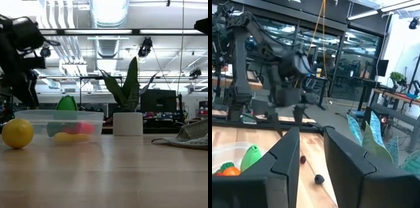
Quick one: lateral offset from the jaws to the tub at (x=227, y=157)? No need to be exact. left: 194 mm
